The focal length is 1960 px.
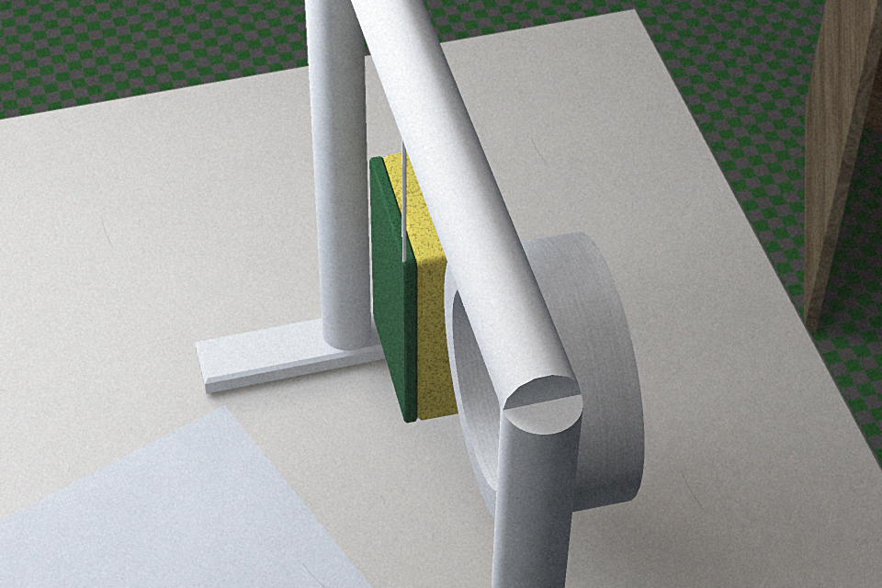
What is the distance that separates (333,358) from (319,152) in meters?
0.143

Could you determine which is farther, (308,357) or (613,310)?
(308,357)

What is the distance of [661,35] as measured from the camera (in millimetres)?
2671

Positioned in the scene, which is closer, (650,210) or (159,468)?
(159,468)

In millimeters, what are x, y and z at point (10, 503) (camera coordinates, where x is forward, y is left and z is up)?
(990, 217, -106)

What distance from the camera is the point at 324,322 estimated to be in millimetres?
1037

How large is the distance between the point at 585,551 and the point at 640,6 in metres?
1.826

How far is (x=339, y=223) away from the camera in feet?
3.193

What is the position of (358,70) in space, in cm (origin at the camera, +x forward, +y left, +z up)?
(90.6, 3.8, 10.3)

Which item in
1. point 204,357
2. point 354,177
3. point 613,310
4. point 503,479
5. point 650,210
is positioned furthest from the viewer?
point 650,210

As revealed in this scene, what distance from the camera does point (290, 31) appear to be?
2668 mm

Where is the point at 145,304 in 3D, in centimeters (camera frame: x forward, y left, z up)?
(108.2, 16.3, -0.6)

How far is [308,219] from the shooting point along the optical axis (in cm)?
112.7

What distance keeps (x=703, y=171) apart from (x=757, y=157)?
4.530 ft

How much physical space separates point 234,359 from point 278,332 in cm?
3.0

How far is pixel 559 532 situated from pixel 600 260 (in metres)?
0.102

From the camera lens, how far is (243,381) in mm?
1037

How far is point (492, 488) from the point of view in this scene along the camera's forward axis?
733 mm

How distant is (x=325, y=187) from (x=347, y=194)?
1.1 cm

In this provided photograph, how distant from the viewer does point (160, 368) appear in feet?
3.448

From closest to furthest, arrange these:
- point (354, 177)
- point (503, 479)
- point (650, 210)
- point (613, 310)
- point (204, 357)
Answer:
point (503, 479) → point (613, 310) → point (354, 177) → point (204, 357) → point (650, 210)

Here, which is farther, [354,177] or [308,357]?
[308,357]

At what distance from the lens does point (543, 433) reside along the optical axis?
0.618 meters
